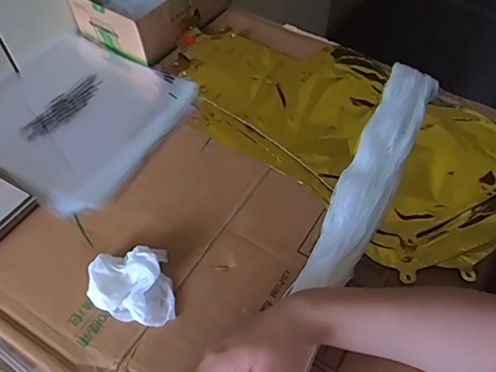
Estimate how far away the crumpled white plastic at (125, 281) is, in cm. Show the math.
Endpoints: (86, 295), (174, 295)
Real size ≈ 7.9 cm
Size in pixels = 174 - 86 = 88 px
Focal length ≈ 460 px
Distance from the camera = focal length * real size / size in pixels = 460 * 7.9 / 88 = 41.3 cm
